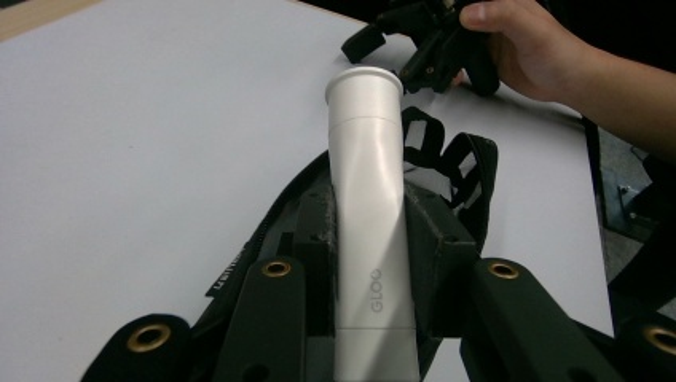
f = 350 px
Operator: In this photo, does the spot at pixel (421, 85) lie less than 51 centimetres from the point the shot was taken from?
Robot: yes
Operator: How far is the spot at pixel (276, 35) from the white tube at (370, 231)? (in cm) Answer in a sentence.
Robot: The actual distance between the spot at pixel (276, 35) and the white tube at (370, 231) is close to 34.2 centimetres.
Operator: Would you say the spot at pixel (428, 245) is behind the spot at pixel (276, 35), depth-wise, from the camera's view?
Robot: no
